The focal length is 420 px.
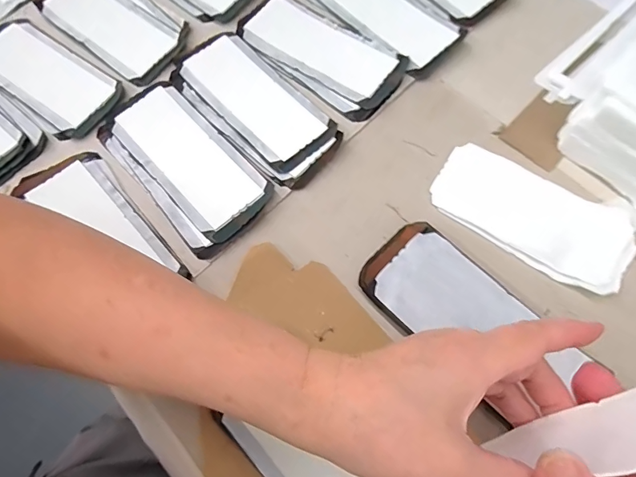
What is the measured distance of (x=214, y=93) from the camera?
39.2 centimetres

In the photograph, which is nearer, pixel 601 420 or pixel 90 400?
pixel 601 420

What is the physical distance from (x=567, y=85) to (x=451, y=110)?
109 mm

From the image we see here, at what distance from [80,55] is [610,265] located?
1.698 feet

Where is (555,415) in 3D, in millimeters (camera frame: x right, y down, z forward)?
(121, 90, 219)

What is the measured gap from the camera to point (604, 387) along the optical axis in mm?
211

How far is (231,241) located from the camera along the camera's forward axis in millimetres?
336

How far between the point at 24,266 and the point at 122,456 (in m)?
0.298

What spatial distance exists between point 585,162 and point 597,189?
0.025 meters

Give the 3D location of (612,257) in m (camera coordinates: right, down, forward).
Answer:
(0.224, 0.014, 0.327)

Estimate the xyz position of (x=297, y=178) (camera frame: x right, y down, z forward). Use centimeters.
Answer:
(-1.8, -5.2, 35.6)

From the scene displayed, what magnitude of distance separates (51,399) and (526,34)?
0.707 metres

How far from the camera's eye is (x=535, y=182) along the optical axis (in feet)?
1.173

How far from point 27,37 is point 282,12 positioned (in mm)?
267

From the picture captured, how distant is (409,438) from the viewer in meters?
0.172

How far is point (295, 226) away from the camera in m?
0.343

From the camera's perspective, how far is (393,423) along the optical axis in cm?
17.3

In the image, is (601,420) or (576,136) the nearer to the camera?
(601,420)

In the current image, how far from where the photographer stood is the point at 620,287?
0.323 m

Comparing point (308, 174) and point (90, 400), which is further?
point (90, 400)

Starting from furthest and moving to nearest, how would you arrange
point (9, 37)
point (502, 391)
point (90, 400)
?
point (90, 400), point (9, 37), point (502, 391)

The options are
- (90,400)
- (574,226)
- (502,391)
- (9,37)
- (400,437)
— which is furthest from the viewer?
(90,400)

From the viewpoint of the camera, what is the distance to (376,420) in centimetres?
17.4
